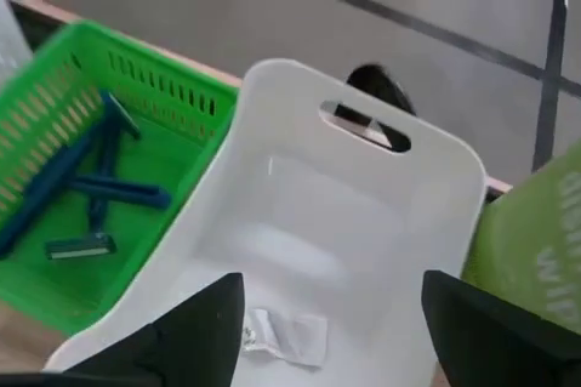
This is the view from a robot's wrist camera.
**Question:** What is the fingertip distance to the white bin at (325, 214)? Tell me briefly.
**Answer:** I'd put it at 6.1 inches.

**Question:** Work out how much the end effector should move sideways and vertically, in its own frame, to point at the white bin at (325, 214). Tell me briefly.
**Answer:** Shift 0.2 inches right and 1.3 inches down.

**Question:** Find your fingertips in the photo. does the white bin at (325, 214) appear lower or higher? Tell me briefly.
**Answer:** The white bin at (325, 214) is higher in the photo.

